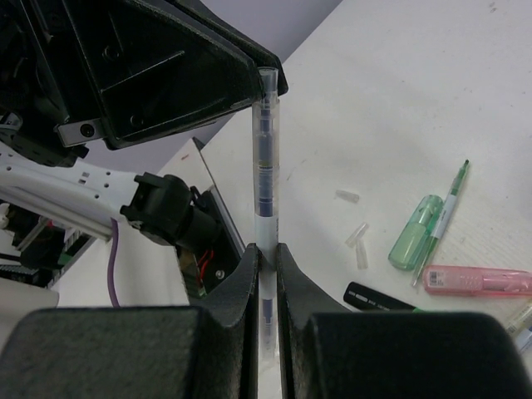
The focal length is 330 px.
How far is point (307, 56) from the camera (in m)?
0.62
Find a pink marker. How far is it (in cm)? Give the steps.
Position in the image: (442, 280)
Opposite edges: (477, 295), (478, 268)
Span in pixels = sqrt((478 - 477)**2 + (295 - 268)**2) = 27 px
Real span ~ 2.4 cm
Distance = focal length * real span / span in pixels = 330 * 2.4 / 27 = 29.3 cm
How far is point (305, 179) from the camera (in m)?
0.48
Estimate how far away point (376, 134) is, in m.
0.44
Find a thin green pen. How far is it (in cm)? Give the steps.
Position in the image: (429, 248)
Opposite edges: (412, 286), (469, 161)
Span in pixels = sqrt((469 - 412)**2 + (286 - 161)**2) = 137 px
Real span ~ 14.6 cm
Distance = focal length * real span / span in pixels = 330 * 14.6 / 137 = 35.2 cm
